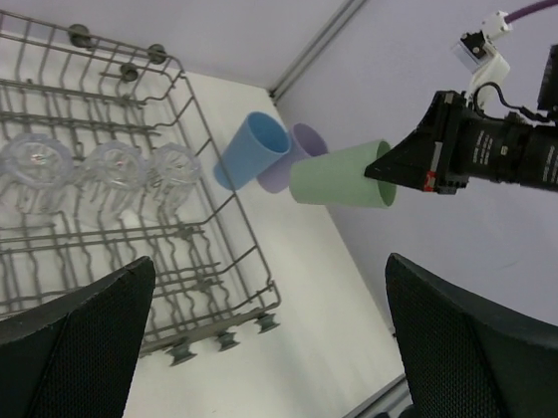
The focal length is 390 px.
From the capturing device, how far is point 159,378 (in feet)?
1.468

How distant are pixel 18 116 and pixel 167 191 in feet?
0.721

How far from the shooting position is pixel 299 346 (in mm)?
603

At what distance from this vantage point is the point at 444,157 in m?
0.371

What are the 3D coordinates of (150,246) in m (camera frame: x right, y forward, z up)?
(-0.176, 0.532, -0.051)

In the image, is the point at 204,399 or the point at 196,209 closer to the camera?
the point at 204,399

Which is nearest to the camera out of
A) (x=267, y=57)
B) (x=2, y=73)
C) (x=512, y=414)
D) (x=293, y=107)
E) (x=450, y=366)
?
(x=512, y=414)

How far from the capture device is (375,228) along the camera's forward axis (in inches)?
33.76

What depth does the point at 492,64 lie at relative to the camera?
0.359 m

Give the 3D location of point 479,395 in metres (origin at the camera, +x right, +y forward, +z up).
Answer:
(0.041, 0.080, -0.038)

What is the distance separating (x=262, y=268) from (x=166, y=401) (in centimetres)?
25.8

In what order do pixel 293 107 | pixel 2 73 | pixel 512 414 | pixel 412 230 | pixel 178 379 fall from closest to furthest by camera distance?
1. pixel 512 414
2. pixel 178 379
3. pixel 2 73
4. pixel 412 230
5. pixel 293 107

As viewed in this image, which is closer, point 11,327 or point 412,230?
point 11,327

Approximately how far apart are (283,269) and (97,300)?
57.8 centimetres

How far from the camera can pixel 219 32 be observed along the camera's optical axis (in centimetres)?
76.9

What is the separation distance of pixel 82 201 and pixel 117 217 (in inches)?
2.05

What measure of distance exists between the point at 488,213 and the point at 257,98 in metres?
0.547

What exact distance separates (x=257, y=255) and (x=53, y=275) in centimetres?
31.0

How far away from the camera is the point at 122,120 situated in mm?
619

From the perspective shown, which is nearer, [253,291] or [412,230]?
[253,291]

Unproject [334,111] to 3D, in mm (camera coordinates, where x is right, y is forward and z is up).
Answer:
(128, 912, 225)

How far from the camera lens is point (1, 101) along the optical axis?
505 millimetres

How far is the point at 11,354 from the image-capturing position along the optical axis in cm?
6.9
